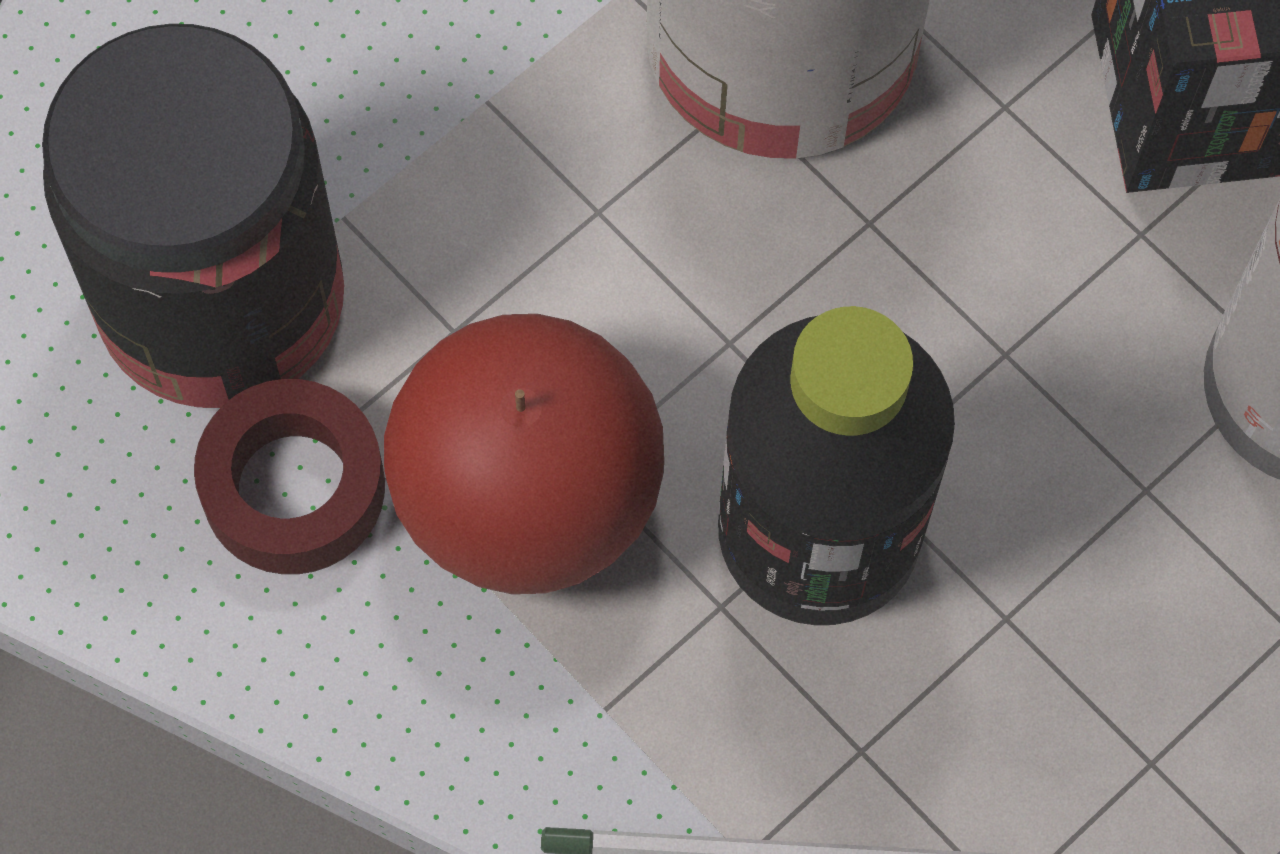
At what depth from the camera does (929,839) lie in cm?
84.4

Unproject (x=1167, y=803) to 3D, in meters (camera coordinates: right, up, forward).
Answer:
(0.148, -0.106, 0.848)

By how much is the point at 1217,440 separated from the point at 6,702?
0.983 m

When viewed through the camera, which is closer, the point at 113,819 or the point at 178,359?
the point at 178,359

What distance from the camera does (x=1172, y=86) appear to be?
2.784 ft

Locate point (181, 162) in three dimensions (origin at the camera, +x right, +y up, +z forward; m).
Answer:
(-0.121, 0.070, 0.793)

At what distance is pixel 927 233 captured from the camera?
2.983ft

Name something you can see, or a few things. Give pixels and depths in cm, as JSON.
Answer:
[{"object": "jar", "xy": [193, 212], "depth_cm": 78.8}, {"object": "bottle", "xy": [832, 465], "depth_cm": 77.0}]

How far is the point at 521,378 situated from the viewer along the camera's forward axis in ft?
2.672

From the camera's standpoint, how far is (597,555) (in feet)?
2.712

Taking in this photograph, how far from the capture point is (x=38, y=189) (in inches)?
35.94

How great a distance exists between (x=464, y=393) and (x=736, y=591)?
0.356 ft

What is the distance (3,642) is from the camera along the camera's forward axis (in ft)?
2.883

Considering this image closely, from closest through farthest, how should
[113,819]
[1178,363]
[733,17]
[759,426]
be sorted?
[759,426] < [733,17] < [1178,363] < [113,819]

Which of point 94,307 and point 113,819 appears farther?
point 113,819

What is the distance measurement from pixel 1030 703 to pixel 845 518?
0.111 metres

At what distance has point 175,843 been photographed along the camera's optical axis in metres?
1.675

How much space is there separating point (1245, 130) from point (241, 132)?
29.5cm
